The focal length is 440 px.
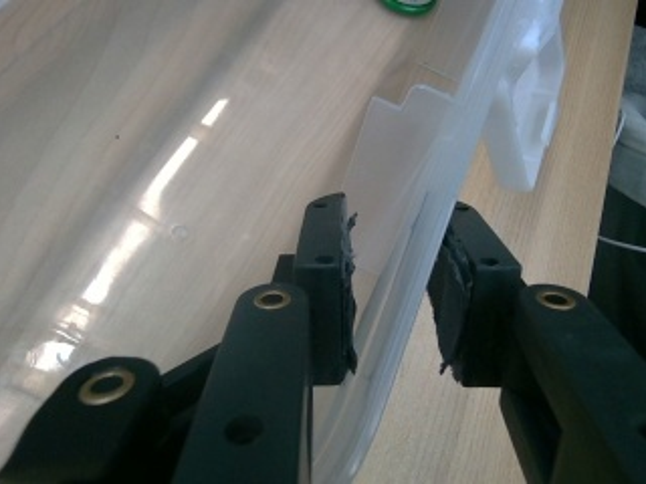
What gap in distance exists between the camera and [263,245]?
182mm

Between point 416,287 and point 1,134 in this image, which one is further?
point 1,134

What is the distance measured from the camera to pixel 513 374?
76mm

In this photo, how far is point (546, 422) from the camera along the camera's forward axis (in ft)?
0.22

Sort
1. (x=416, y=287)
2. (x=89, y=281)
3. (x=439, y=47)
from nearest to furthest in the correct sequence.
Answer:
(x=416, y=287) → (x=89, y=281) → (x=439, y=47)

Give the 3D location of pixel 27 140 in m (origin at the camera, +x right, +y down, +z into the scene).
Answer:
(-0.121, -0.042, 0.188)

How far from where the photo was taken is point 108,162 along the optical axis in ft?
0.62

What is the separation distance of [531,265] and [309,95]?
0.13m

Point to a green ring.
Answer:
(406, 7)

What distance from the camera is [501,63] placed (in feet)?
0.35

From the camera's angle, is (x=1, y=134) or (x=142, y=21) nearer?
(x=1, y=134)

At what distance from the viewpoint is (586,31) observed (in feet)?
0.86

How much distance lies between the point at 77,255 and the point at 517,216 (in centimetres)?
18.8

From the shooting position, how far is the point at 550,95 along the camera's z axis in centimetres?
15.7

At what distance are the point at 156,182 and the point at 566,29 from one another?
0.839 ft

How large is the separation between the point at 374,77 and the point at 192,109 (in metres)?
0.09

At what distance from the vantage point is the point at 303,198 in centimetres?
19.3

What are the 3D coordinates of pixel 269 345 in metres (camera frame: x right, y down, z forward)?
(-0.008, 0.015, 0.065)
